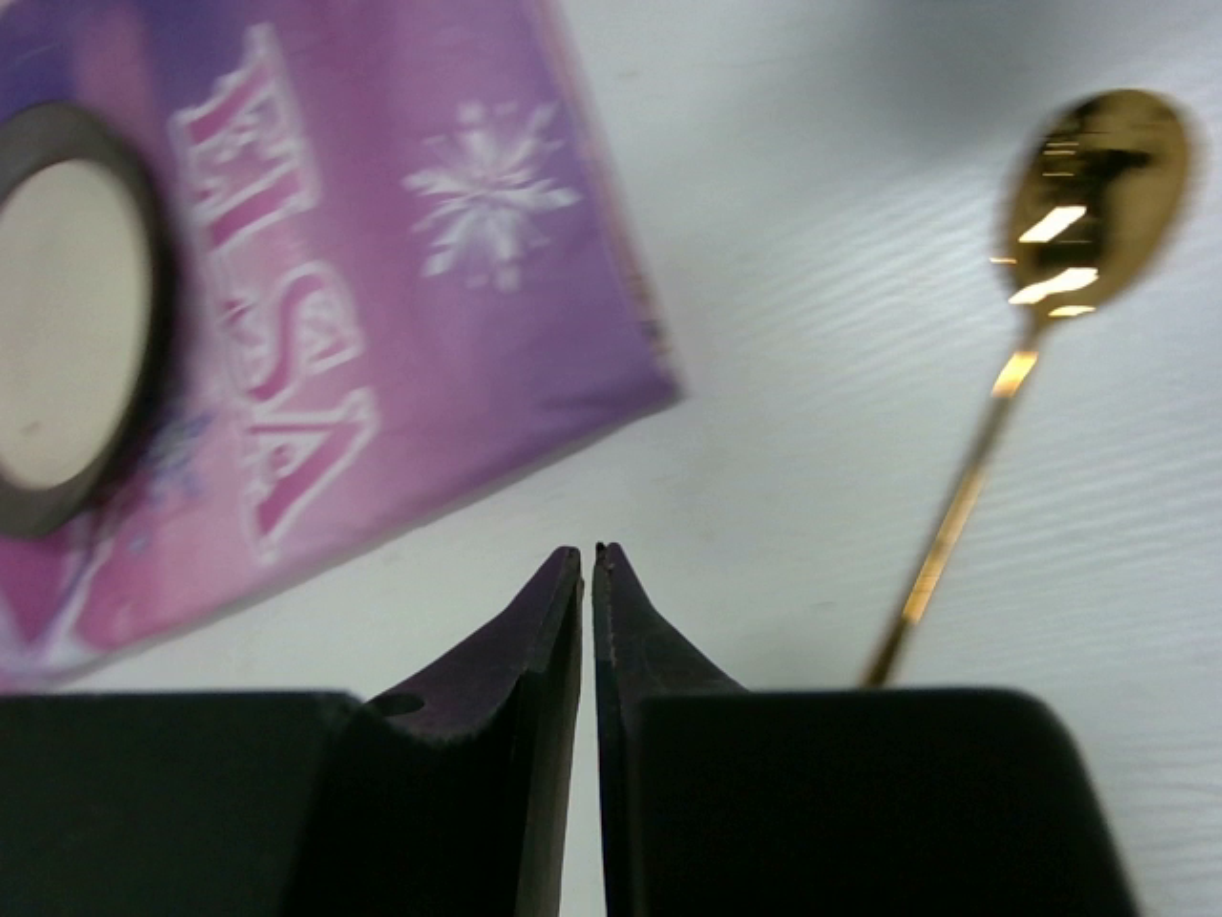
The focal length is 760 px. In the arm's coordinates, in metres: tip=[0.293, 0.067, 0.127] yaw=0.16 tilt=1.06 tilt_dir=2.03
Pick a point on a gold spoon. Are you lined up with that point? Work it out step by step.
Gold spoon: pixel (1100, 190)
Going straight down, the gripper lands at: (750, 555)
Offset right in the picture ≈ 0.100 m
Offset up in the picture ≈ 0.094 m
Picture right, in the arm's axes = (cos(yaw), sin(yaw)) = (cos(0.16), sin(0.16)) = (0.987, 0.159)
Picture up, in the arm's axes = (-sin(yaw), cos(yaw)) = (-0.159, 0.987)
Move = offset right × picture right + offset up × picture up = 0.100 × (0.987, 0.159) + 0.094 × (-0.159, 0.987) = (0.084, 0.109) m
Goal = tip + move = (0.293, 0.067) + (0.084, 0.109) = (0.377, 0.176) m
Distance to move = √(0.084² + 0.109²) = 0.138 m
Lined up (within 0.02 m)? 0.138 ≥ 0.02, so no
